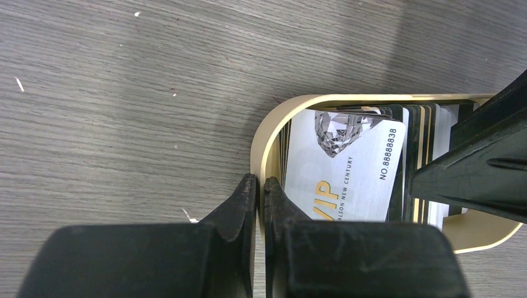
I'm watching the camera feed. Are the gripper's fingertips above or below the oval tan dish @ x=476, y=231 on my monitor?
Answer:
above
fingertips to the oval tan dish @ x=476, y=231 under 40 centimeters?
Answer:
yes
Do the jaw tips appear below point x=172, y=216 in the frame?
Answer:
no
